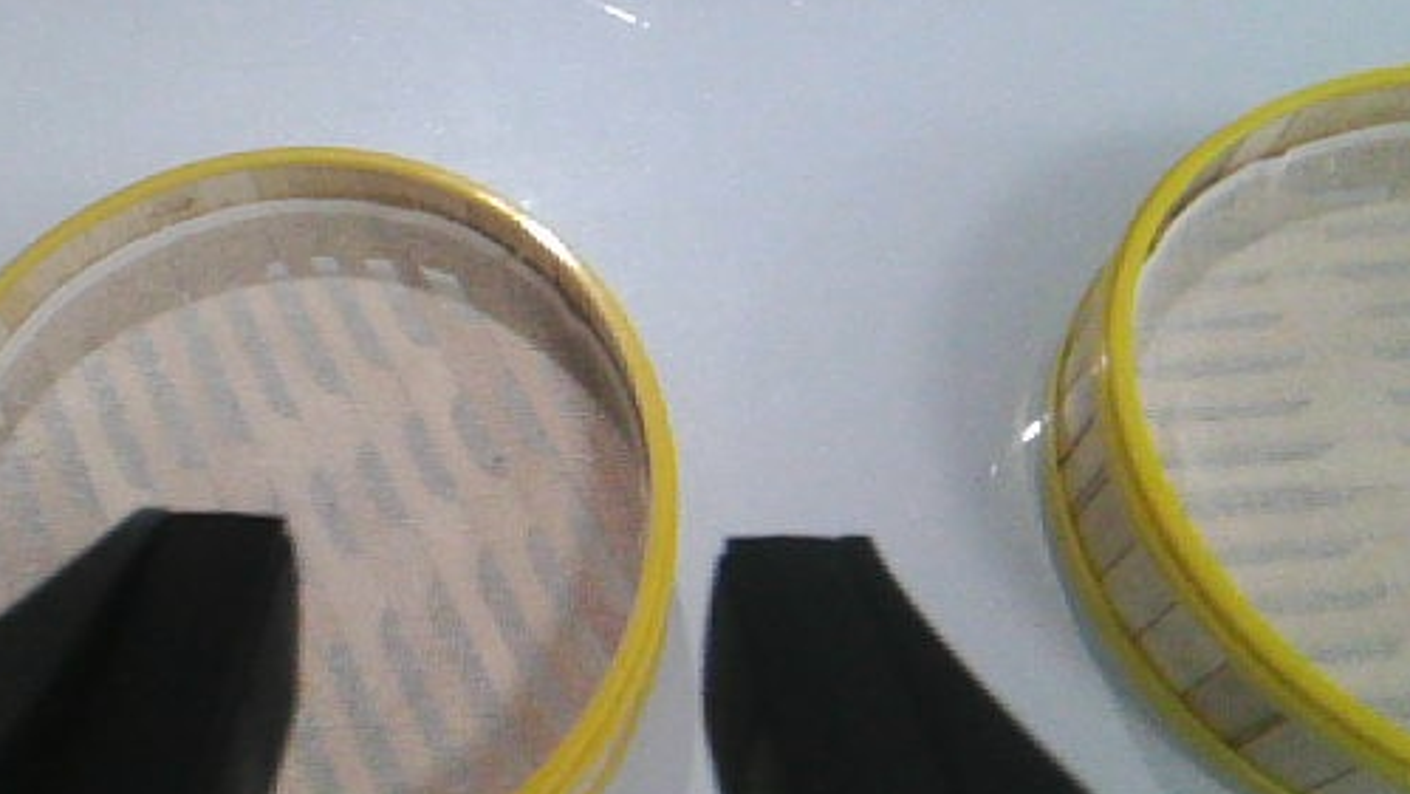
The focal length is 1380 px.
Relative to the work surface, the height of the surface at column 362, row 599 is 23 millimetres.
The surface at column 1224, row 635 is 60 millimetres above the work surface.
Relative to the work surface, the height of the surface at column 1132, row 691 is 0 millimetres.
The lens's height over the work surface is 408 millimetres.
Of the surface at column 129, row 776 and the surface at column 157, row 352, the surface at column 157, row 352 is lower.
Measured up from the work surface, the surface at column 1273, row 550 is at 34 millimetres.
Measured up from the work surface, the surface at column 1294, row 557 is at 33 millimetres.
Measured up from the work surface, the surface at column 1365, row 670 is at 33 millimetres.
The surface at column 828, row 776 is 317 millimetres above the work surface.
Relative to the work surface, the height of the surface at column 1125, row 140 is 0 millimetres.
